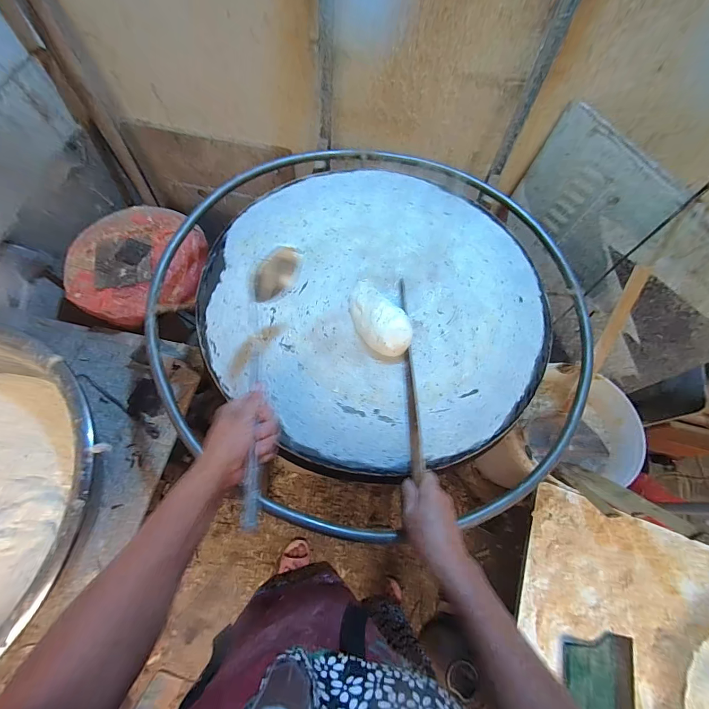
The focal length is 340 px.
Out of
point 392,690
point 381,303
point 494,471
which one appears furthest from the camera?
point 494,471

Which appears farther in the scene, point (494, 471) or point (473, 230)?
point (494, 471)

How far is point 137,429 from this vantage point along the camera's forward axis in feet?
2.353

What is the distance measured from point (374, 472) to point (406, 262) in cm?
39.0

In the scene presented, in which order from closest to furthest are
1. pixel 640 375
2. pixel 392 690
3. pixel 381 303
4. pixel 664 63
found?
pixel 392 690
pixel 381 303
pixel 664 63
pixel 640 375

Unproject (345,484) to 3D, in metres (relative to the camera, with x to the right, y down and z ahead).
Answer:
(-0.035, 0.494, 1.284)

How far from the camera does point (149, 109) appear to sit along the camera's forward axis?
0.943m

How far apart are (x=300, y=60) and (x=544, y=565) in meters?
1.174

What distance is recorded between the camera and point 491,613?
0.356 m

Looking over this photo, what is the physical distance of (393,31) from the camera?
691 millimetres

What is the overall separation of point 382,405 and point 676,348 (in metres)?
0.713

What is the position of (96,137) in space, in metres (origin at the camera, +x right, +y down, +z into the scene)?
(-0.738, -0.619, 0.964)

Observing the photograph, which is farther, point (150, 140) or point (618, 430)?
point (150, 140)

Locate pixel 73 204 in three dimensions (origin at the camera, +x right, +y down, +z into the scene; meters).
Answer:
(-0.778, -0.415, 0.934)

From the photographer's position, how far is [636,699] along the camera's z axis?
0.557m

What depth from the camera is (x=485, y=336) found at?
60.3cm

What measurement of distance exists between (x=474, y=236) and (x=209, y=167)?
83.4cm

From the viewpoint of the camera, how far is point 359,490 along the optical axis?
127.1 centimetres

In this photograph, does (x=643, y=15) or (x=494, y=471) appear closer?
(x=643, y=15)

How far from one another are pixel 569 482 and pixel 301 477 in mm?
900

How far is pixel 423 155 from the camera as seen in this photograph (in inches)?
35.39

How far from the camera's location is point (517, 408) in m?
0.556

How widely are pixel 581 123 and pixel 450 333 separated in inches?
23.27
